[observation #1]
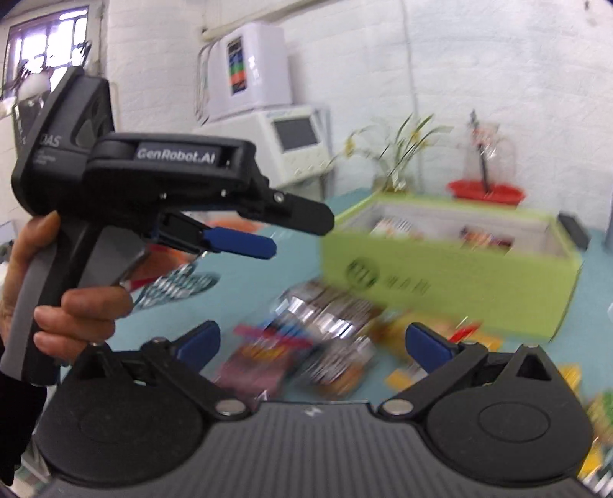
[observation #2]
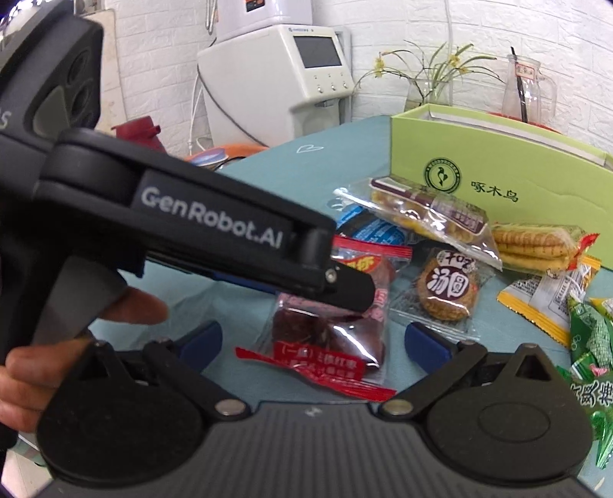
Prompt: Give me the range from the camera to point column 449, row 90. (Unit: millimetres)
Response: 591

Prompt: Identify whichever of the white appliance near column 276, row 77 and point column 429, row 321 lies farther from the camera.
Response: white appliance near column 276, row 77

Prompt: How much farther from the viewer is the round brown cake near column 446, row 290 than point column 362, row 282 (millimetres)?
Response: 29

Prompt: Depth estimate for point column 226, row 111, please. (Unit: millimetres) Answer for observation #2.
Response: 799

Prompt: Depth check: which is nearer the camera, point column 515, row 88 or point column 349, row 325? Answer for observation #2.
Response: point column 349, row 325

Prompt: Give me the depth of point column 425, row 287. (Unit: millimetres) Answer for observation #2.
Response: 156

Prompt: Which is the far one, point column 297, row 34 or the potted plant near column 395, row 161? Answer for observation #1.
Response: point column 297, row 34

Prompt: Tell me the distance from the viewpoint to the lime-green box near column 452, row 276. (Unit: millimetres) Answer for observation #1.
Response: 258

